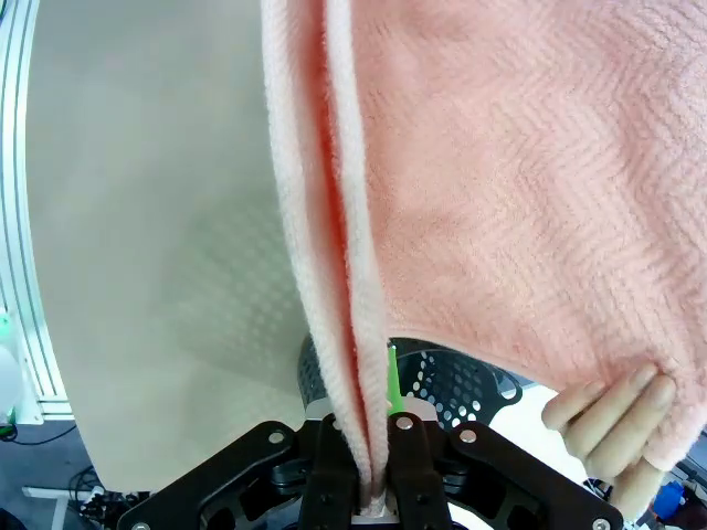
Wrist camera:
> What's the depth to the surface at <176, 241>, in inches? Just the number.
19.0
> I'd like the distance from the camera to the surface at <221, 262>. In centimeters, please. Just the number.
51.3
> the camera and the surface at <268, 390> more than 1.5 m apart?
No.
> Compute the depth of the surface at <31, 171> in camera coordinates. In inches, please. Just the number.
15.0
